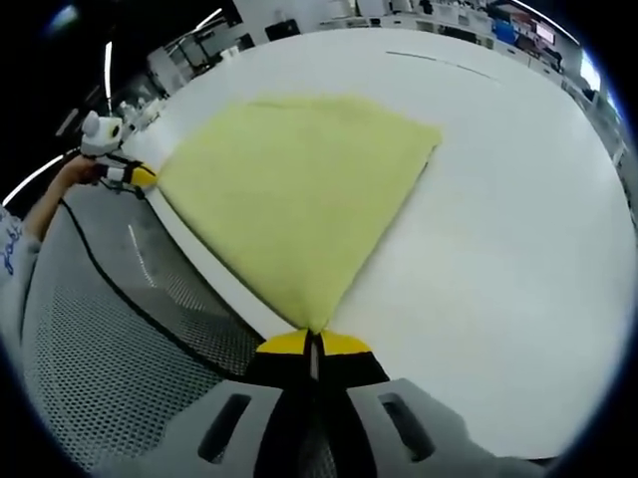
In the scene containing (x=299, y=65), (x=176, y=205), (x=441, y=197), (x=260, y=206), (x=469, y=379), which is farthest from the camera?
(x=299, y=65)

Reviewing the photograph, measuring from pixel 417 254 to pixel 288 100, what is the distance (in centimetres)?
28.3

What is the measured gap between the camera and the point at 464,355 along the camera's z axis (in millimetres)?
86

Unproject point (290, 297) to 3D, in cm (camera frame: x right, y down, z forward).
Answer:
(-1.5, 3.6, 12.8)

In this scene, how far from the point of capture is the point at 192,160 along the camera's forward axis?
0.832ft

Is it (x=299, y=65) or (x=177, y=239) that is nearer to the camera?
(x=177, y=239)

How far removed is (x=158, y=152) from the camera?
14.73 inches

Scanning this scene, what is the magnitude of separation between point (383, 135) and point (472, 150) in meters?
0.09

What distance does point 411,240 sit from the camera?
0.423ft

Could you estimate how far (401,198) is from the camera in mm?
138

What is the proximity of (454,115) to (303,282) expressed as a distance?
0.25 metres

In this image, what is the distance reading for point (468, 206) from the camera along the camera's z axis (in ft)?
0.42

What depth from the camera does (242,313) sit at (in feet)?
0.45

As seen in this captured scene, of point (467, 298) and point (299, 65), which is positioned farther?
point (299, 65)

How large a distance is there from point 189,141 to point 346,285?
35.8 centimetres

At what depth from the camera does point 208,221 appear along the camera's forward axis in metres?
0.18

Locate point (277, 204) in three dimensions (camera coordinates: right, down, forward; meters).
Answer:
(-0.029, -0.027, 0.162)

